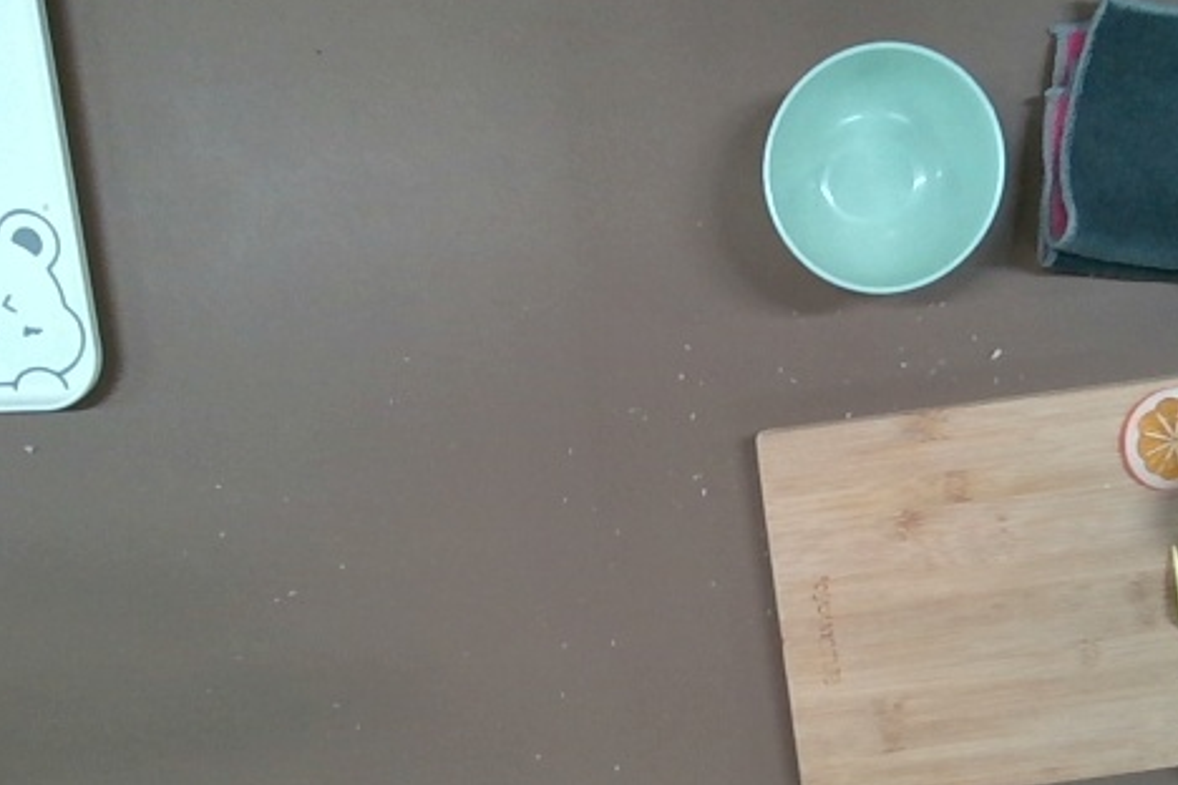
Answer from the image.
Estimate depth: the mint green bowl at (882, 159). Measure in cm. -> 51.6 centimeters from the camera.
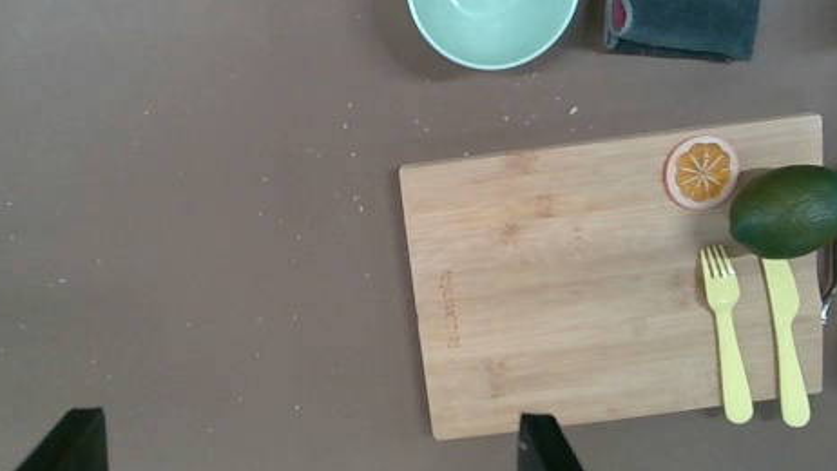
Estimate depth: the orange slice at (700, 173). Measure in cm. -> 53.9 centimeters from the camera.
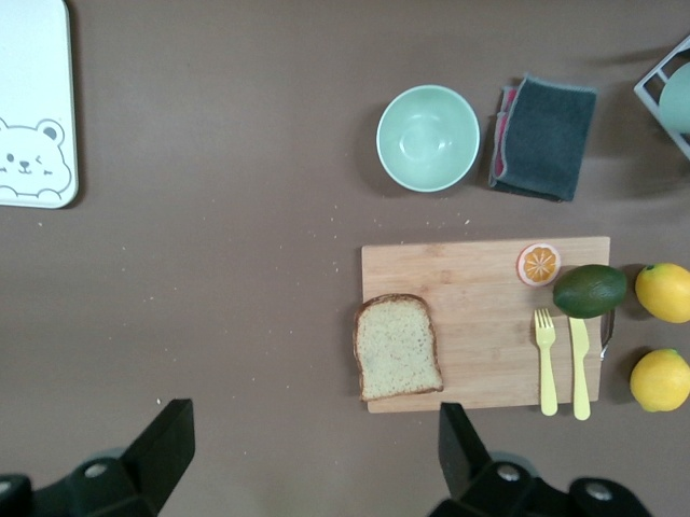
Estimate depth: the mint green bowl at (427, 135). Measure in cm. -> 51.7 centimeters from the camera.
